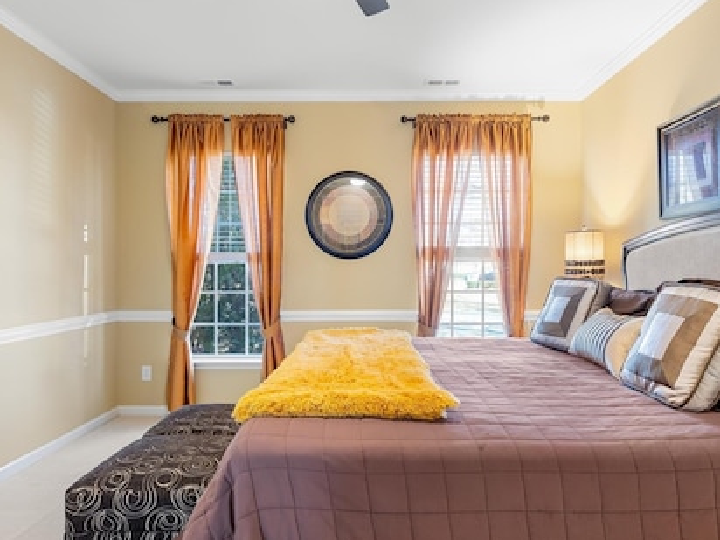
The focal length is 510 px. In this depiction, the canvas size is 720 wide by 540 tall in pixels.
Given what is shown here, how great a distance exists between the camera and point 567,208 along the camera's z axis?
4.17m

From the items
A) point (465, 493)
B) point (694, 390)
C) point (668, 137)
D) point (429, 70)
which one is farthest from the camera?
point (429, 70)

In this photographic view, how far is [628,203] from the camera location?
3.38 meters

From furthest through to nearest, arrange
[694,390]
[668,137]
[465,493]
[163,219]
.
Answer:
[163,219] → [668,137] → [694,390] → [465,493]

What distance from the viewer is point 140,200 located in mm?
4422

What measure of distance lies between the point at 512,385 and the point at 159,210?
3517 mm

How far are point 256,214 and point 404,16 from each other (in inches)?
77.5

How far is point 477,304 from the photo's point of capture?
4.23 metres

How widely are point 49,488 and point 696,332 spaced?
3283mm

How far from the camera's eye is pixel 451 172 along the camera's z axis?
4.11 meters

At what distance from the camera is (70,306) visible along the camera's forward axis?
3.81 m

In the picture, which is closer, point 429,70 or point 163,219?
point 429,70

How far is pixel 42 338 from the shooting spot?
349cm

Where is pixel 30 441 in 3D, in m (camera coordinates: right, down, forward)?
(-2.03, 1.07, 3.35)

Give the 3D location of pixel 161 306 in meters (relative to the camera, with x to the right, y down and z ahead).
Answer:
(-1.63, 0.31, 4.39)

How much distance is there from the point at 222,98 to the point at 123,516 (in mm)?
3397

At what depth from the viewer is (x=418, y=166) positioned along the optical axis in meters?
4.13

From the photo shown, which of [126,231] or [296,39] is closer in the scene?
[296,39]

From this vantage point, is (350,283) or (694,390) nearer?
(694,390)

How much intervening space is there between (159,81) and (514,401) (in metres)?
3.76

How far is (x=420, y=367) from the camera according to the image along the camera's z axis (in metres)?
1.85

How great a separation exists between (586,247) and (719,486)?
262 cm

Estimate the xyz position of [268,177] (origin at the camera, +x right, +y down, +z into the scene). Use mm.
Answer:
(-725, -748, 4227)
